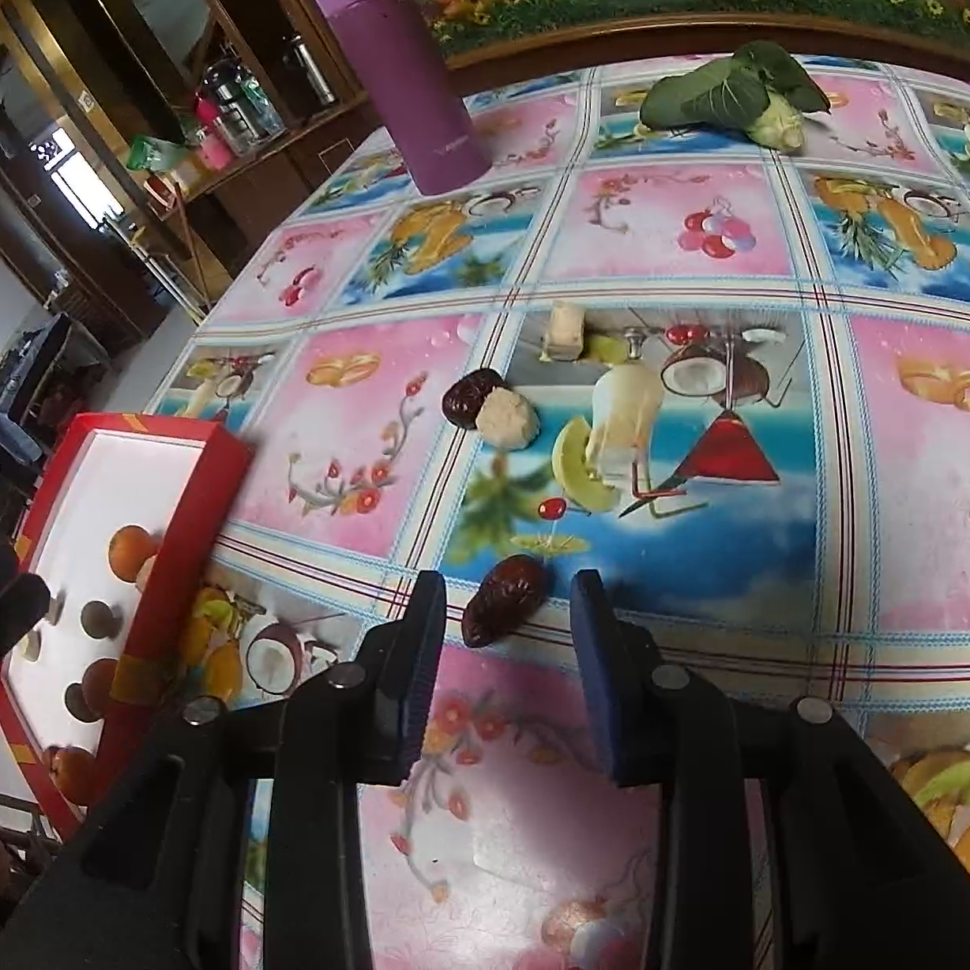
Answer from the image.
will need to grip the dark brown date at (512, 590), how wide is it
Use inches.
0.7 inches
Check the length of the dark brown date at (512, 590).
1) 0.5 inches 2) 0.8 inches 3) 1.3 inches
3
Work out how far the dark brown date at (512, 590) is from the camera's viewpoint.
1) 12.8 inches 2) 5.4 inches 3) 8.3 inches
2
